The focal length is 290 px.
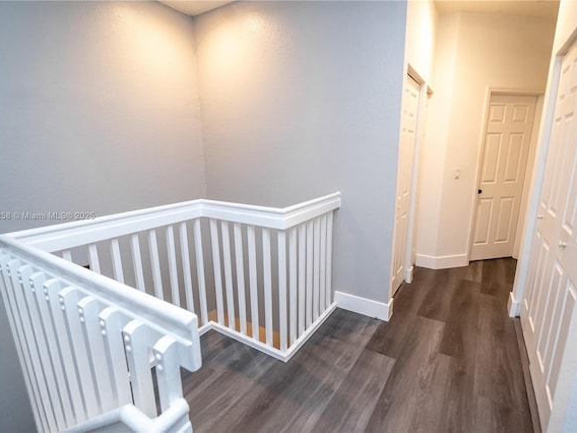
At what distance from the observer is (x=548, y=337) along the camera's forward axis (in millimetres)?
1550

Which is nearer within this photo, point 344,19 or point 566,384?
point 566,384

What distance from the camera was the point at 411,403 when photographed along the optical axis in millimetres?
1638

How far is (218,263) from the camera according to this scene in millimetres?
2193

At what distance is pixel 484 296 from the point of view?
9.16 ft

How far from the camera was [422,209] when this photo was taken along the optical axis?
3443 millimetres

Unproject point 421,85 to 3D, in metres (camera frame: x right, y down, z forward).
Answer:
(1.25, -1.23, 2.75)

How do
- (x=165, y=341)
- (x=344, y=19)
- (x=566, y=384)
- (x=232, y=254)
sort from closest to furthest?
(x=165, y=341) < (x=566, y=384) < (x=344, y=19) < (x=232, y=254)

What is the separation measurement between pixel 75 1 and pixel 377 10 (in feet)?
6.99

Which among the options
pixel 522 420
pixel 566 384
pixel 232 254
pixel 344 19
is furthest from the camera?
pixel 232 254

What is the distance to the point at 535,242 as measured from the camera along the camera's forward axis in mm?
2178

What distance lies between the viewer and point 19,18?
1.83 m

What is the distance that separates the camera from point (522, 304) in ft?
7.75

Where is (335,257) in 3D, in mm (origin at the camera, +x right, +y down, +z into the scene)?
(419, 364, 2576)

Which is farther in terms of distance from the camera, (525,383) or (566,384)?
(525,383)

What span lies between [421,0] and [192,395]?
3.26 metres

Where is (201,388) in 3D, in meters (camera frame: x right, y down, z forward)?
(-0.53, 1.05, 1.77)

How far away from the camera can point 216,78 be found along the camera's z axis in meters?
2.91

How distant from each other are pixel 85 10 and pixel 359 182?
2.39 m

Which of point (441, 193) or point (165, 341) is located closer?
point (165, 341)

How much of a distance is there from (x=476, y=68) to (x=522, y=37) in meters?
0.57

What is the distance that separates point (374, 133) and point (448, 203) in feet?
5.61

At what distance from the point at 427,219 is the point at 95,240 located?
10.7 ft
